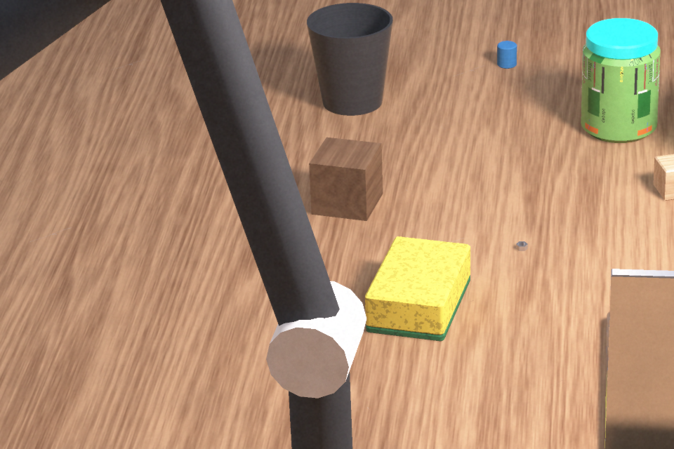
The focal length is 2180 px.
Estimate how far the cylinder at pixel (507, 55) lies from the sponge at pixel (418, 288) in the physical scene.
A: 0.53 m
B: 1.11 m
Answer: A
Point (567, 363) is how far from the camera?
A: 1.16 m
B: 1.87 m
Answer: B
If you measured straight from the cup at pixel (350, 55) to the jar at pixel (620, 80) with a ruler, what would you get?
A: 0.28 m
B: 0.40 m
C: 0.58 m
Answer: A
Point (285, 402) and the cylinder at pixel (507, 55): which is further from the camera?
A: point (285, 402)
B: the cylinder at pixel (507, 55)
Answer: B
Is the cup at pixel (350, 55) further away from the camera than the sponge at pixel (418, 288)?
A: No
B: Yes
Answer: B
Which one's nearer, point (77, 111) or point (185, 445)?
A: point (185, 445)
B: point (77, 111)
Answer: A
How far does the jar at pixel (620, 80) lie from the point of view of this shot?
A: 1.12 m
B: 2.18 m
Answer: B
